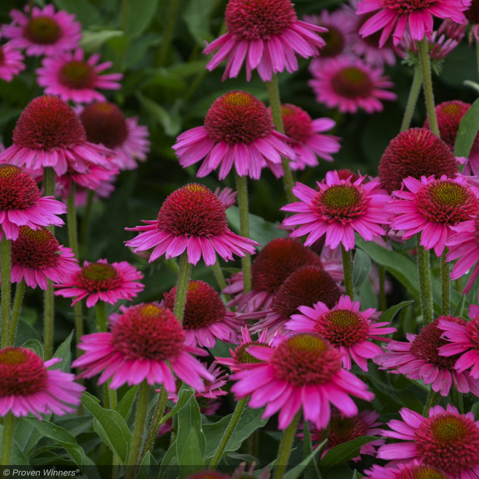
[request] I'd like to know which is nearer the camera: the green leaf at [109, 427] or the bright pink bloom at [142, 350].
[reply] The bright pink bloom is nearer the lens.
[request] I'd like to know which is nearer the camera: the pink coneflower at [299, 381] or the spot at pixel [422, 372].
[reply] The pink coneflower at [299, 381] is nearer the lens.
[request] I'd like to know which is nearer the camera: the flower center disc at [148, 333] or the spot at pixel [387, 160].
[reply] The flower center disc at [148, 333] is nearer the lens.
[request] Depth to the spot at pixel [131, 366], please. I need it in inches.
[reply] Estimated at 24.4 in.
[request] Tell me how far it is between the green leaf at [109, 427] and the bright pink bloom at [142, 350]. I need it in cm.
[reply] Approximately 11.8 cm.
